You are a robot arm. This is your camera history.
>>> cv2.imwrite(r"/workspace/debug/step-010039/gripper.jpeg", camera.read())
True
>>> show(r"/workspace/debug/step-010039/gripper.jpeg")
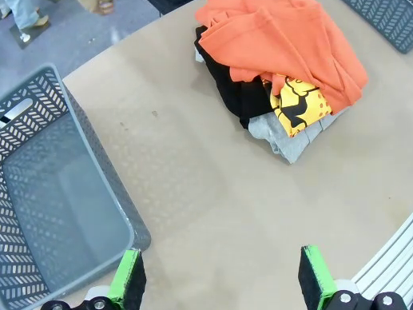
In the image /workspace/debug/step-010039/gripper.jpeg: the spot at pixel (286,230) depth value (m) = 0.41
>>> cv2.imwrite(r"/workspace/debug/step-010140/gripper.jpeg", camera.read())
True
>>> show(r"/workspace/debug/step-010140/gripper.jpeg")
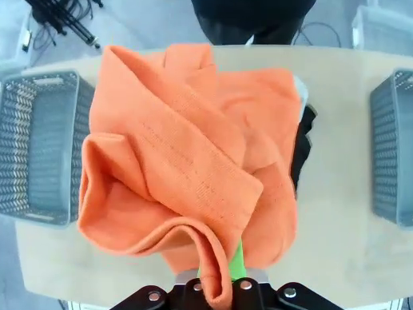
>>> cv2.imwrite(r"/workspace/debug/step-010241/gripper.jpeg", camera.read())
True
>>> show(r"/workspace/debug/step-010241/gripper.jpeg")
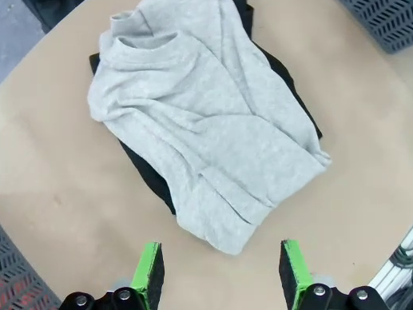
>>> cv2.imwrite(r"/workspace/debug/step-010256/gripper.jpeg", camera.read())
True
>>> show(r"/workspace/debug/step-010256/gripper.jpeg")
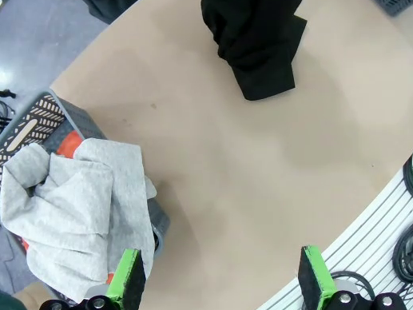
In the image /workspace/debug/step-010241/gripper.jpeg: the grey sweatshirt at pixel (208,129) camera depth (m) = 0.31
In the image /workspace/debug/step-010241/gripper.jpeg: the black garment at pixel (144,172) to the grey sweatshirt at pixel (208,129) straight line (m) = 0.09
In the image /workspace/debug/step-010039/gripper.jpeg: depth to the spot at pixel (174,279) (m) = 0.39
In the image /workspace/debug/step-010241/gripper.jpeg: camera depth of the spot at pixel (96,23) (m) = 0.35
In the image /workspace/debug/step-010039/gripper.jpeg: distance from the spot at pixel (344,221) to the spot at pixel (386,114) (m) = 0.22
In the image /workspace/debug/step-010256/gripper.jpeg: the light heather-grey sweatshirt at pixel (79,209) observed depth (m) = 0.33
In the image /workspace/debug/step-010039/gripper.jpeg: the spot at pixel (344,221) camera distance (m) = 0.41
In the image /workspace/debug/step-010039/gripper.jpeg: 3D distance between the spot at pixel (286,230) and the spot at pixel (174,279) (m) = 0.18
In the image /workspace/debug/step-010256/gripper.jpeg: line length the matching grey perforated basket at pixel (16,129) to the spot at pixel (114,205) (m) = 0.22
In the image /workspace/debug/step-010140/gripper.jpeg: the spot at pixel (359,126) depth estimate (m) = 0.57
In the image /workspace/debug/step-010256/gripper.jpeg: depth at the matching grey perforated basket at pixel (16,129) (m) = 0.40
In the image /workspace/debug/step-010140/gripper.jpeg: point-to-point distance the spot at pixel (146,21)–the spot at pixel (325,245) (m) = 1.51
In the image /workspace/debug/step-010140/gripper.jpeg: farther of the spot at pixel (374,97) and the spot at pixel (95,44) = spot at pixel (95,44)
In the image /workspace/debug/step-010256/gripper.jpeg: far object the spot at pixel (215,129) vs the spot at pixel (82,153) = spot at pixel (215,129)
